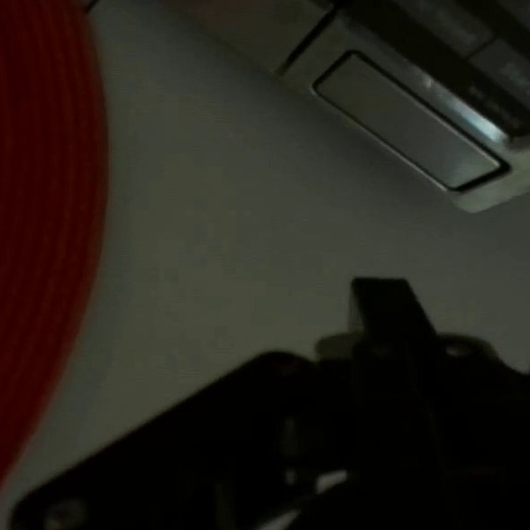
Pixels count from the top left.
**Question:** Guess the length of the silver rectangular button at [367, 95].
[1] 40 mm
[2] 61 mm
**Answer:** [2] 61 mm

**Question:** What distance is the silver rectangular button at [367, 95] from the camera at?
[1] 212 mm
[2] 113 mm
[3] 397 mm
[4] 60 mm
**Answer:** [1] 212 mm

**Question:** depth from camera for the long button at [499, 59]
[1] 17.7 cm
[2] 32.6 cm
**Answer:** [1] 17.7 cm

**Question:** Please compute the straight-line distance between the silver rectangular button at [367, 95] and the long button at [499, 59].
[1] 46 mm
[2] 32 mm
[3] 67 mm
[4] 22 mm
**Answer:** [1] 46 mm

